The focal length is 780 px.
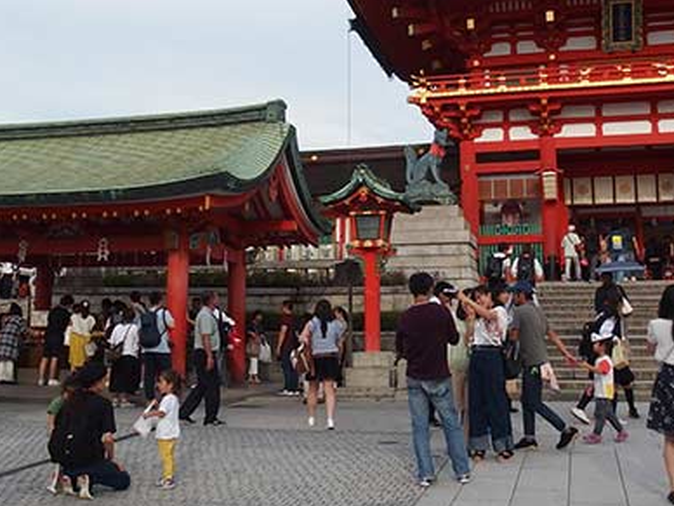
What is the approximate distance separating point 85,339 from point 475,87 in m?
13.3

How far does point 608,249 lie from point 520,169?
3.68 meters

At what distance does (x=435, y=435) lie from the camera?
32.7ft

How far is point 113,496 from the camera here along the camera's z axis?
7100 mm

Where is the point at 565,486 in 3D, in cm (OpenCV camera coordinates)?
(207, 210, 722)

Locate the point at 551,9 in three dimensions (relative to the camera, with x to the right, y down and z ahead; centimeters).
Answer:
(625, -707, 2220)

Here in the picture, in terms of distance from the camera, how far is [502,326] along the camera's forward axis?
8386mm

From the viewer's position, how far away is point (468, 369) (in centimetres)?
852

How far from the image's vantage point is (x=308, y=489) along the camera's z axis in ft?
23.8

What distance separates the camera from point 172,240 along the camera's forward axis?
1398 cm

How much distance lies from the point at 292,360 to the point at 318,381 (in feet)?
13.6

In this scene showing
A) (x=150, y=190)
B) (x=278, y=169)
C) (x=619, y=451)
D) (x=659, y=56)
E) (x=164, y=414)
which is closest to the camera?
(x=164, y=414)

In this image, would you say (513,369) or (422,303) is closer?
(422,303)

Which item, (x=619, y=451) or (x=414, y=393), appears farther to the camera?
(x=619, y=451)

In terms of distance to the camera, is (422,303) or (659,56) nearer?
(422,303)

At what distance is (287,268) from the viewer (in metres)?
20.4

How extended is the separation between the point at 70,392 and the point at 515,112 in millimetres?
18266

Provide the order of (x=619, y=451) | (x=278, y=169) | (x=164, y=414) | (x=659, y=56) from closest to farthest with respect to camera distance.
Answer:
(x=164, y=414) → (x=619, y=451) → (x=278, y=169) → (x=659, y=56)

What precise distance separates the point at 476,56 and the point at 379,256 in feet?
36.2

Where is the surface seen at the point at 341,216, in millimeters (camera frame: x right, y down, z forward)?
(84, -696, 14781)

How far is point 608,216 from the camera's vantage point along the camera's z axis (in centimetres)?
2537

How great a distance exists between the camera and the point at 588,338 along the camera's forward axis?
9.98 meters

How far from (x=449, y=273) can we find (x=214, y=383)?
9436 millimetres
